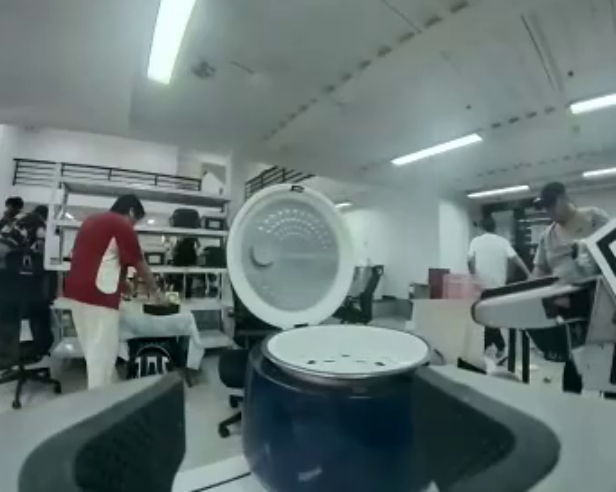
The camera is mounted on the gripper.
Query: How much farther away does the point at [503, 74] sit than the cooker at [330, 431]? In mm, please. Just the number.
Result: 1788
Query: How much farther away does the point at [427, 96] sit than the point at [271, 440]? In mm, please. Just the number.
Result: 2314
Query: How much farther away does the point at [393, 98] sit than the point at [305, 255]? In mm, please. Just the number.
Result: 2174
